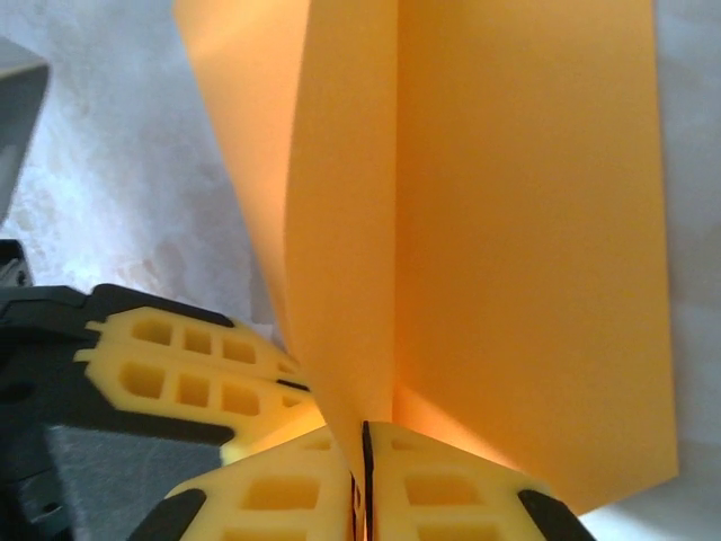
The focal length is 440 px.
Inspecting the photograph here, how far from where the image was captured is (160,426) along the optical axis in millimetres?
94

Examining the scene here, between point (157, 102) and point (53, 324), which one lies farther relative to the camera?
point (157, 102)

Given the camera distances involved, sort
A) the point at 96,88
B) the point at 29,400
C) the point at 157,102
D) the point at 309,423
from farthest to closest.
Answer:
1. the point at 96,88
2. the point at 157,102
3. the point at 309,423
4. the point at 29,400

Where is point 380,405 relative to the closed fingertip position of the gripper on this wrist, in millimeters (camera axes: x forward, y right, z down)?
(5, 4, -6)

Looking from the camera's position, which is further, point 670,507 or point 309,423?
point 309,423

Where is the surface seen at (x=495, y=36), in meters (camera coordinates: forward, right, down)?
(0.070, 0.022, -0.038)

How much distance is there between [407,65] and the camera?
8.4 cm

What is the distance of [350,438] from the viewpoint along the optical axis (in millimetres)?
79

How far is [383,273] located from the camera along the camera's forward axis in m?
0.095

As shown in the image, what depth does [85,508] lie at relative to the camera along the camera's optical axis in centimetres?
9.8

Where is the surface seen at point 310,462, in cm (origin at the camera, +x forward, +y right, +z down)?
(7.2, -0.8, 3.0)

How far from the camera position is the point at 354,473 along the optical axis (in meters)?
0.074

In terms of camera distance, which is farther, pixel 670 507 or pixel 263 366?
pixel 263 366

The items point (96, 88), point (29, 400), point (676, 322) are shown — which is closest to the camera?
point (676, 322)

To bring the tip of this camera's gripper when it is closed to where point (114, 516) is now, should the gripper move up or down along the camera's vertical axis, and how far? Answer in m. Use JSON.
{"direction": "down", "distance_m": 0.020}

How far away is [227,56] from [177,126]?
0.037 meters

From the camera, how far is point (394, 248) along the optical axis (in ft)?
0.320

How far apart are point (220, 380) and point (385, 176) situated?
66mm

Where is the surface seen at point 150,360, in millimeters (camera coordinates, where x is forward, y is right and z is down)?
(107, -51, 21)

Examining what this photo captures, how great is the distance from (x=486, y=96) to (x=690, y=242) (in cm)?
3.8

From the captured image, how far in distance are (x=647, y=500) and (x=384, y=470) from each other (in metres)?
0.048

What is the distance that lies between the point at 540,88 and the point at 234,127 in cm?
8.2

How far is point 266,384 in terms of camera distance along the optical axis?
0.118 metres

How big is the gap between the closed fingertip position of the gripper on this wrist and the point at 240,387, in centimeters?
3.8

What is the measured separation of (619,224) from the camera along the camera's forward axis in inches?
2.61

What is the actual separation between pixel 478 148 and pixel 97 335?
0.316ft

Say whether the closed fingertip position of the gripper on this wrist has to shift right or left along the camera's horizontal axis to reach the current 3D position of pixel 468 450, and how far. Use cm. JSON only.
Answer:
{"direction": "right", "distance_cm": 2.4}
